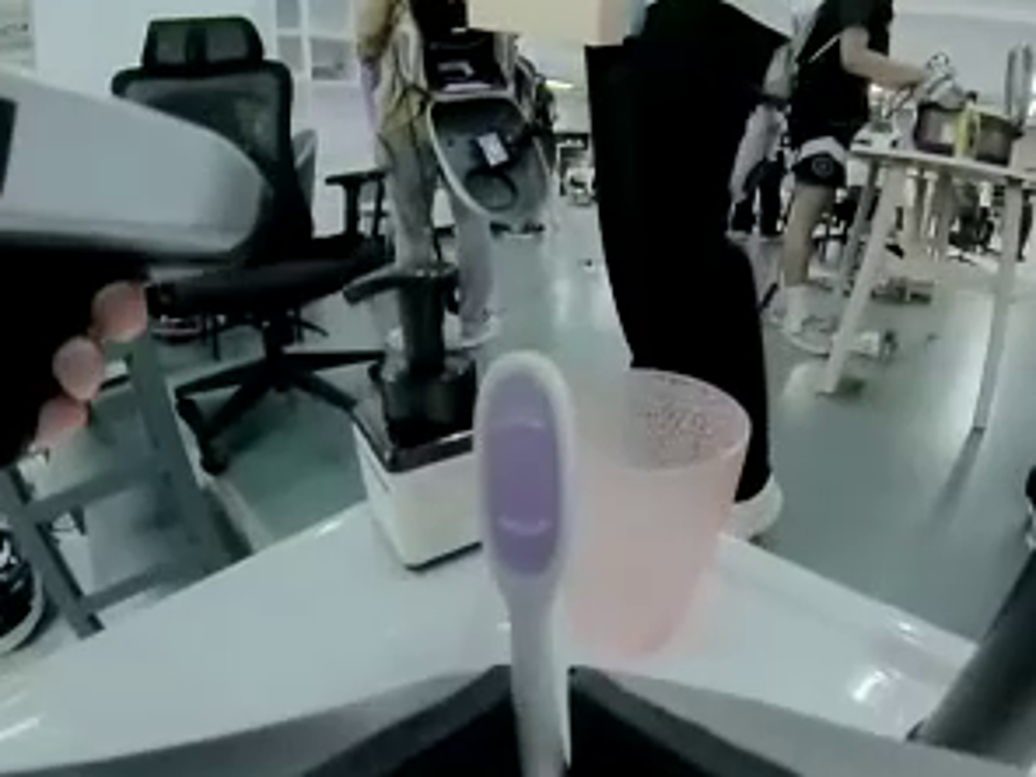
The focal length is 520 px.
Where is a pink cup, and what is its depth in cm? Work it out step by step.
Pixel: (659, 442)
Opposite edges: (655, 649), (660, 373)
Span in the image = √((660 - 655)² + (649 - 373)²) = 276 px
Actual span ≈ 11.5 cm
Depth = focal length × actual span / span in the image = 520 × 11.5 / 276 = 21.7 cm
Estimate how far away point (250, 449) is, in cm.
127.5
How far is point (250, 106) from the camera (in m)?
1.286
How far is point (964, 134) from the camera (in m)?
1.117
